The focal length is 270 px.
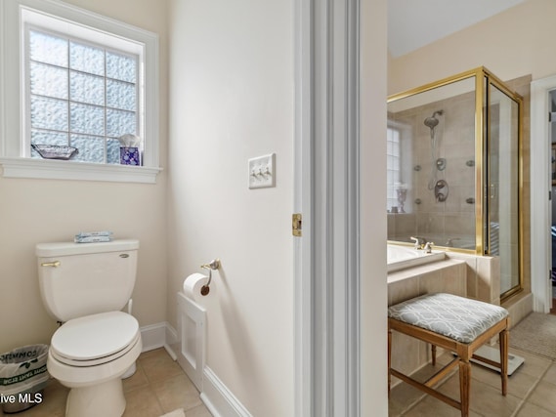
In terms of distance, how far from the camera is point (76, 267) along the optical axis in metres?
1.47

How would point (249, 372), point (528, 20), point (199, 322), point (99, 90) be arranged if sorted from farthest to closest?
point (528, 20), point (99, 90), point (199, 322), point (249, 372)

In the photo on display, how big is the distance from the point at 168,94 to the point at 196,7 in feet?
2.06

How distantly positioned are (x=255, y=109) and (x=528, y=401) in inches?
79.3

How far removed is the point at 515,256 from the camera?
2.66 metres

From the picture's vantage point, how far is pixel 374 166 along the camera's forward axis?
79cm

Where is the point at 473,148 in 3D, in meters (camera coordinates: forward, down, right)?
(2.43, -0.51, 1.68)

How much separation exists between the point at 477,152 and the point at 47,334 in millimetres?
3403

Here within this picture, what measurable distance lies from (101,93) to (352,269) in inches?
82.8

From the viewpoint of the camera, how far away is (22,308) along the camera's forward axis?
4.97 feet

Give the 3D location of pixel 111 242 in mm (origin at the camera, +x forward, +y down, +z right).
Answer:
(1622, 210, -1023)

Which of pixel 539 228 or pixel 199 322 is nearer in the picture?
pixel 199 322

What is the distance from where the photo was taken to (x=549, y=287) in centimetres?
262

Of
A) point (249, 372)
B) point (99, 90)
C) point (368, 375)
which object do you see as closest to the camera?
point (368, 375)

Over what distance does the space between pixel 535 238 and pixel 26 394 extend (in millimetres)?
3895

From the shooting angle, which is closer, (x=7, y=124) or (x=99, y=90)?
(x=7, y=124)

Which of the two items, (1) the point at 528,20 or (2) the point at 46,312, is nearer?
(2) the point at 46,312

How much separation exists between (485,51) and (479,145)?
1.22m

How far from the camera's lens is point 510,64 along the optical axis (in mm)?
2688

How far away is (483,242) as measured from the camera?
227cm

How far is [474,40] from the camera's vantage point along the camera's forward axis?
288 centimetres

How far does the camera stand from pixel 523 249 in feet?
8.80

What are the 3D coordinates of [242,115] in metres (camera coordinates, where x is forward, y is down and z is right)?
(1.16, -0.40, -0.15)
